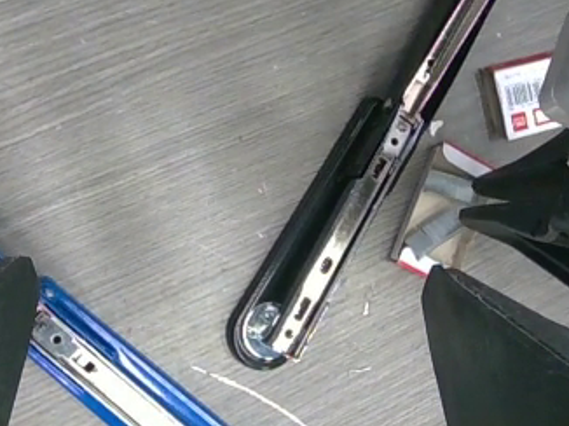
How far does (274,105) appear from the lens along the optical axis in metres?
0.350

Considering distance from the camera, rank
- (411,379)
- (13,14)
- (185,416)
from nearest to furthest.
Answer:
(13,14) < (185,416) < (411,379)

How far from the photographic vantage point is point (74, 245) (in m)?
0.317

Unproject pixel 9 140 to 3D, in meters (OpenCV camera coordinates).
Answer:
(-0.126, -0.033, 0.306)

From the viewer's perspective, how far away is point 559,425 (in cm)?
9.1

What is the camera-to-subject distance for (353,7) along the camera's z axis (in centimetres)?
36.4

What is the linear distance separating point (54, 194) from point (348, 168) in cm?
14.3

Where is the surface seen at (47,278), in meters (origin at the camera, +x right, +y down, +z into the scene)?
(-0.109, 0.030, 0.311)

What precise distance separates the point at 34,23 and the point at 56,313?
0.438 ft

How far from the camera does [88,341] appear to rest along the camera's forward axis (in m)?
0.295

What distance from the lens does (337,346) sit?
0.365 meters

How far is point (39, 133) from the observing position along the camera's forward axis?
0.310m

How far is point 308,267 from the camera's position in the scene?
0.329 meters

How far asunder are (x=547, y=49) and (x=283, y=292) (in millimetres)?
214

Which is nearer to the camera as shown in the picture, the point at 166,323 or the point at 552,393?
the point at 552,393

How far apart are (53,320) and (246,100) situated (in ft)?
0.466

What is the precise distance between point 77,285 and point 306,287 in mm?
108

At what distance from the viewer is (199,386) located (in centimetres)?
34.0

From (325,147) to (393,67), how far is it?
5.9 cm

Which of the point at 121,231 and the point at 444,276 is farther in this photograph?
the point at 121,231

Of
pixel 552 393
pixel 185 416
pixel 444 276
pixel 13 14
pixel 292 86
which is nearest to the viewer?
pixel 552 393

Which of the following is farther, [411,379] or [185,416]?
[411,379]

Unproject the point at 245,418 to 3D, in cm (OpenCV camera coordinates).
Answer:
(-2.0, 10.4, 34.8)
